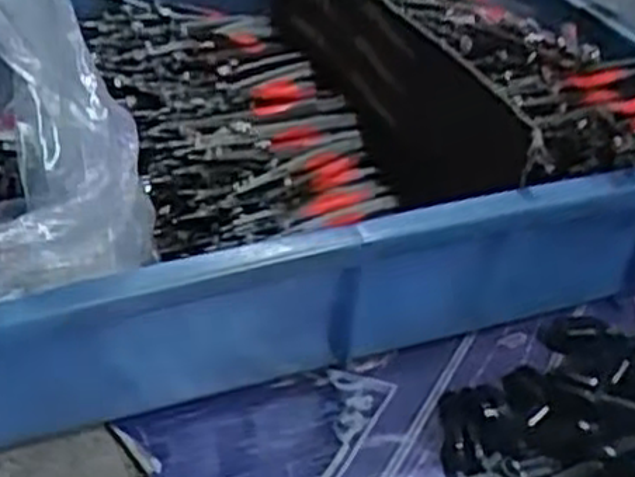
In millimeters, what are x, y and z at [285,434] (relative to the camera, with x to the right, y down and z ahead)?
(-13, 80, 391)

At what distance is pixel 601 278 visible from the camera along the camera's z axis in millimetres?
451

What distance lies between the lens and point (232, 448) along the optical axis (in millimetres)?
381

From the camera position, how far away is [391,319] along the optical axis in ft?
1.350

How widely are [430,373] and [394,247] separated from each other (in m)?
0.077

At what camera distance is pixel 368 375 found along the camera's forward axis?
1.392 feet

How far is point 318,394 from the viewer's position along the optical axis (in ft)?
1.354

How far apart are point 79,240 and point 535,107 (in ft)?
0.742

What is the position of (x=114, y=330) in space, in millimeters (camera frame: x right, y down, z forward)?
(-73, 33, 344)

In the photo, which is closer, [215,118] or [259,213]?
[259,213]

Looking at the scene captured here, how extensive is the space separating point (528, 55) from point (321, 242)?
165mm

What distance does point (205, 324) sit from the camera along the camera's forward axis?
367mm

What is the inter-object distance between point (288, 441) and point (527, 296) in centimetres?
13.0

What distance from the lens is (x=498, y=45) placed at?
1.514ft

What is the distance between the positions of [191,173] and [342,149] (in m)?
0.079

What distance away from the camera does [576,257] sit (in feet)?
1.411

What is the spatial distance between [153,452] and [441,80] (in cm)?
21.4

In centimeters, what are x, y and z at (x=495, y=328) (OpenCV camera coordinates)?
(8.0, 4.2, 44.7)

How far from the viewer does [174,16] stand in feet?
1.809
